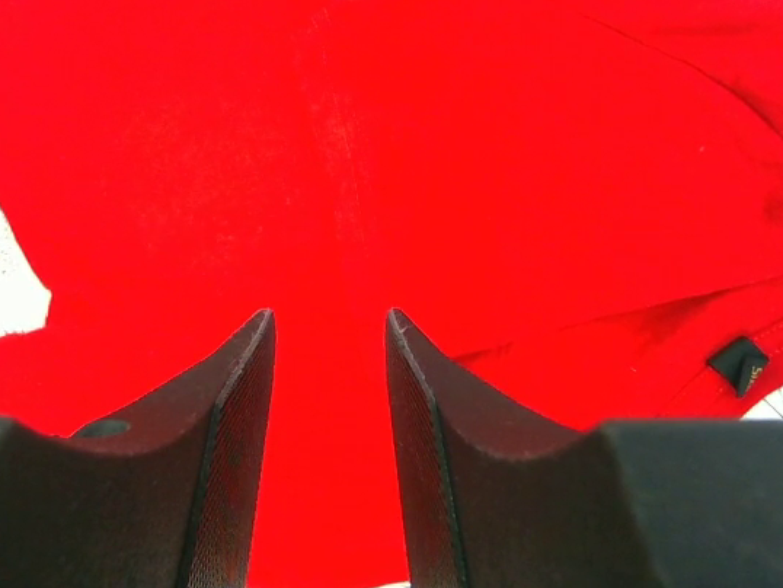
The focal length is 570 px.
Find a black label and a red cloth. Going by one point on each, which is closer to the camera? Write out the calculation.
Black label: pixel (740, 363), depth: about 21.2 cm
Red cloth: pixel (306, 85), depth: about 26.4 cm
Compare the depths: 21.2 < 26.4
Closer: black label
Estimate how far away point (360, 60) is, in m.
0.255
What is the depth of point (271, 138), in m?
0.272
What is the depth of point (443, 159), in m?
0.245
